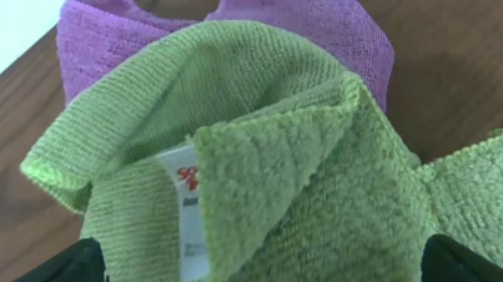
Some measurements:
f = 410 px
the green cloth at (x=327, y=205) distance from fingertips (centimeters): 2.6
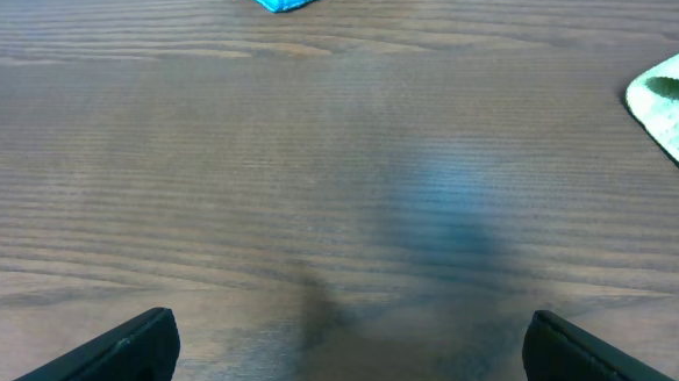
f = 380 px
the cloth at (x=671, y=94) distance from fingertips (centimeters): 25.4
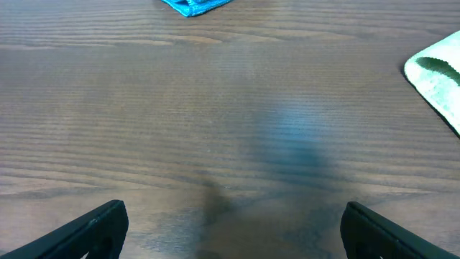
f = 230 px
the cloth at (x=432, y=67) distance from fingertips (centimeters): 25.5
